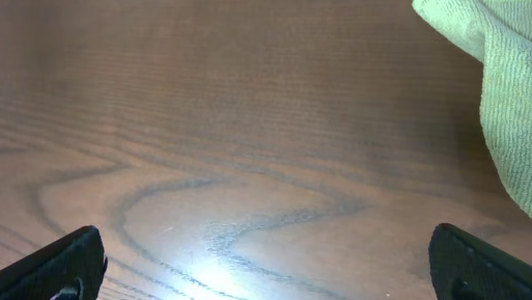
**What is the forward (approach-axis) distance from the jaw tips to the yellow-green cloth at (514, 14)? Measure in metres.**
roughly 0.161 metres

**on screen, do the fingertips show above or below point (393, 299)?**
above

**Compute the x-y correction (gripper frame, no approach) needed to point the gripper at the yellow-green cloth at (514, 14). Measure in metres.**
right: 0.166 metres, up: 0.048 metres

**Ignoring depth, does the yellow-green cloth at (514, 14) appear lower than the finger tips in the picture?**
no

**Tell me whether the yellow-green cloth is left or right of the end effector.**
right

